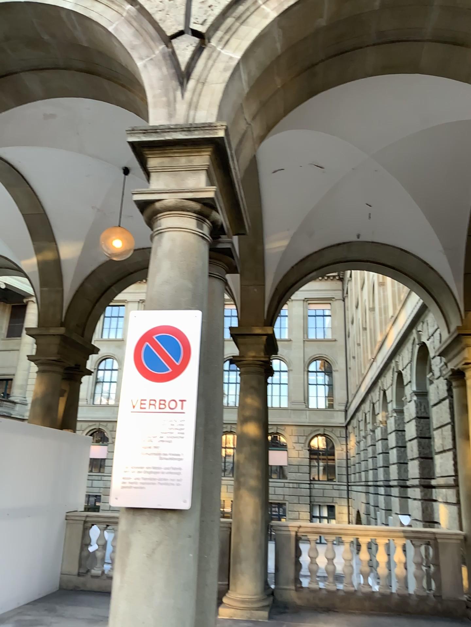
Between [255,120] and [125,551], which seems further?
[255,120]

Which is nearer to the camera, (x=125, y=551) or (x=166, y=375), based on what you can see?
(x=125, y=551)

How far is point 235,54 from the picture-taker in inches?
136

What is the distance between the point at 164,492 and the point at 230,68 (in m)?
2.67

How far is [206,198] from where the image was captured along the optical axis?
309cm

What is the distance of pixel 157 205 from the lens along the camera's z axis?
3080 millimetres

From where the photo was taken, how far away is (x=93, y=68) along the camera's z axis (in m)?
4.32

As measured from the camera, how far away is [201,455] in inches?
128

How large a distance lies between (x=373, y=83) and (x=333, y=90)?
33cm

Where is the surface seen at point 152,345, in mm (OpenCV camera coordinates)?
(-435, 203, 2756)

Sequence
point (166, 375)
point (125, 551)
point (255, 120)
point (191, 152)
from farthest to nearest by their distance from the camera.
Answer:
point (255, 120)
point (191, 152)
point (166, 375)
point (125, 551)

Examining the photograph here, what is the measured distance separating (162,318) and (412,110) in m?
3.31

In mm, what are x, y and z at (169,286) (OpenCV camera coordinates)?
(-370, -115, 2961)

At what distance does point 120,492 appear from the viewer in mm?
2574

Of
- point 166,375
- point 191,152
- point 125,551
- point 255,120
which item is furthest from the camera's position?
point 255,120

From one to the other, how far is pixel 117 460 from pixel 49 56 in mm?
3449

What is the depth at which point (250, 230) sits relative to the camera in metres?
4.09

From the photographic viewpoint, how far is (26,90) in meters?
4.70

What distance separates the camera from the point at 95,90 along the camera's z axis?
4648mm

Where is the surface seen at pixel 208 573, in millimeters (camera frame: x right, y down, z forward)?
(-161, 1650, 3232)

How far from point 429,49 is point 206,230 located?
2.51 m

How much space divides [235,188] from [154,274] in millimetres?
1247
